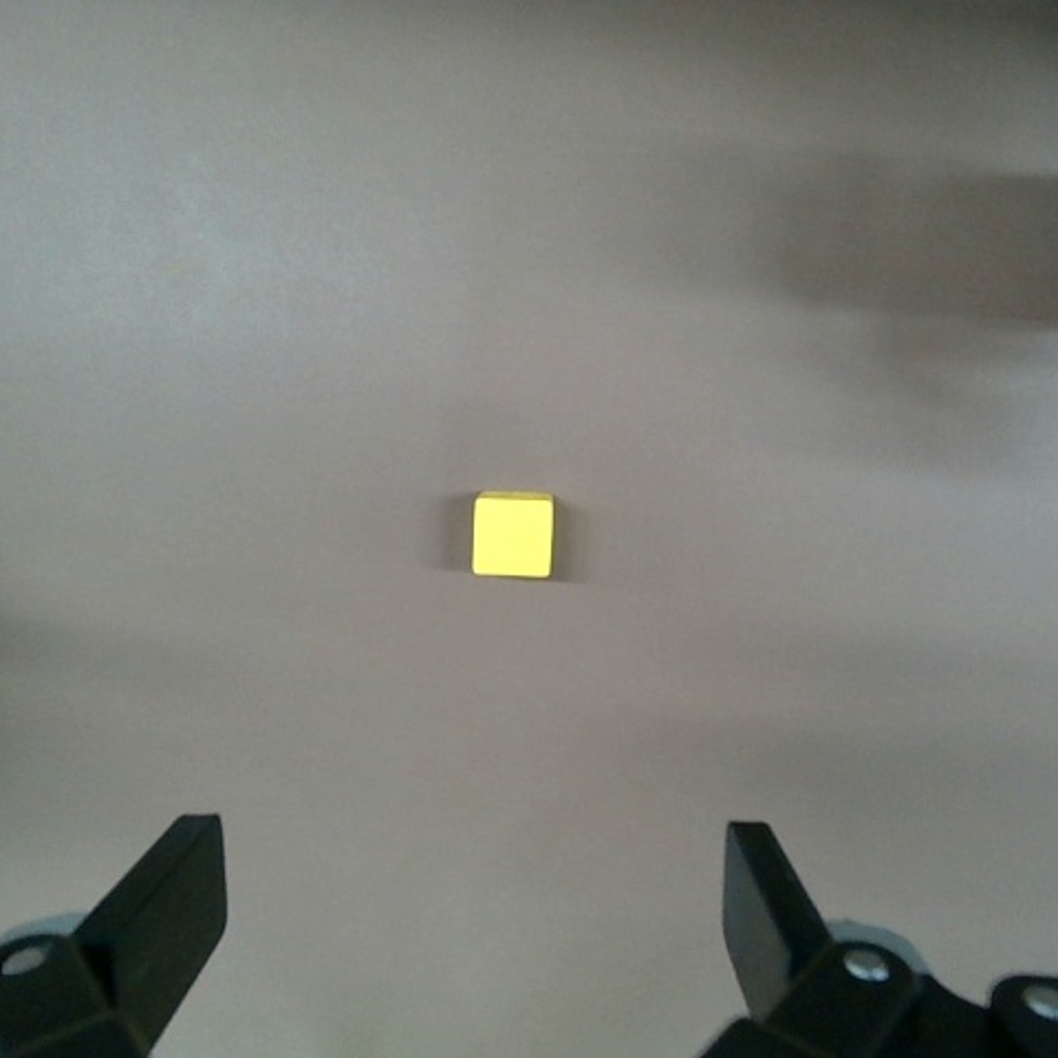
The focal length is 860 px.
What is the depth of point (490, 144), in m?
0.557
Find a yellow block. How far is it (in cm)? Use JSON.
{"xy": [512, 519], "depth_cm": 54.2}
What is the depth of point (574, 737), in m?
0.618
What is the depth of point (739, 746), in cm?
61.7
